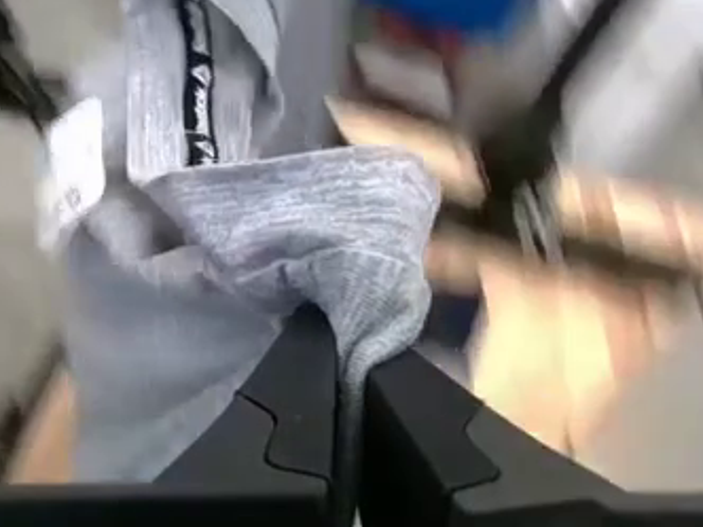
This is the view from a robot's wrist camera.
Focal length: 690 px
farther from lens, point (106, 17) or point (335, 322): Point (106, 17).
point (322, 358) depth: 88 mm.
camera distance point (568, 322) minus point (670, 377): 239 mm.
